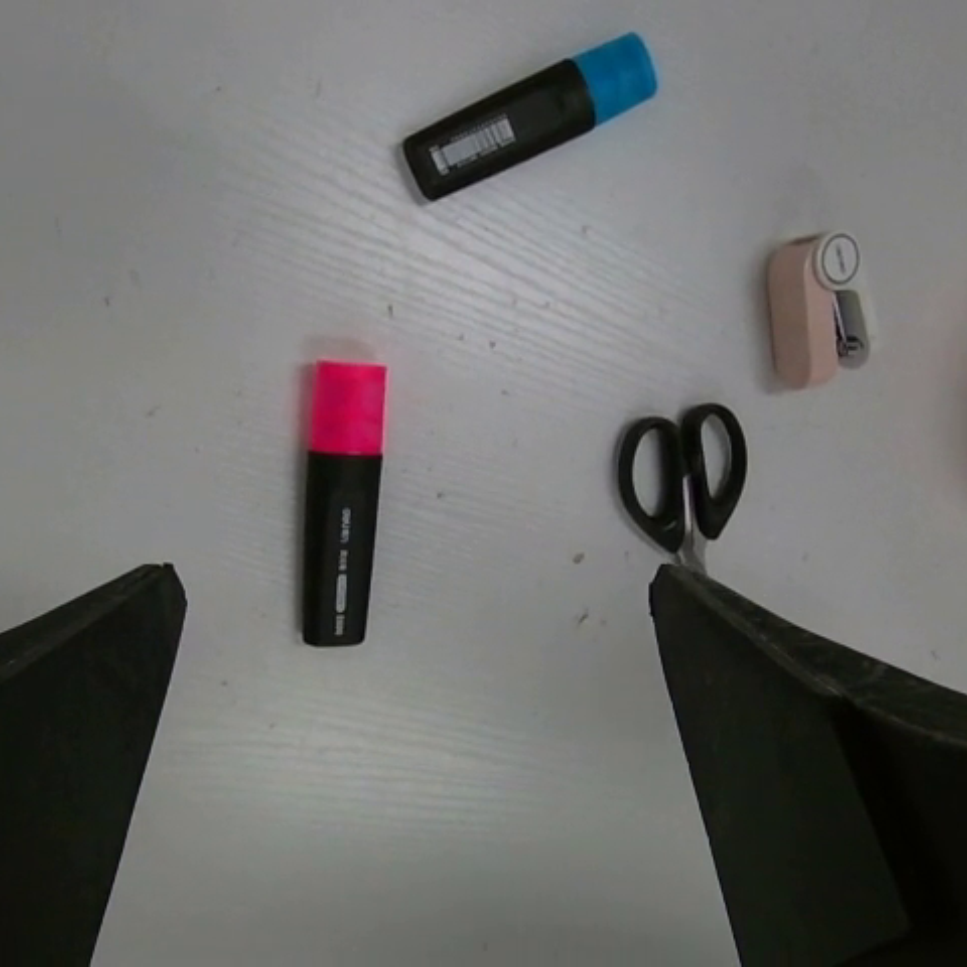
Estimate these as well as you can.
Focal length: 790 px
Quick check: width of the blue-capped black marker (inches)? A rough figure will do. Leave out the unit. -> 1
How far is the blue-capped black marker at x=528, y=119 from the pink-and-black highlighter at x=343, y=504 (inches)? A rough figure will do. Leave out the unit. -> 6
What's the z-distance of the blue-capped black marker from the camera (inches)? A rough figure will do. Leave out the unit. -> 11
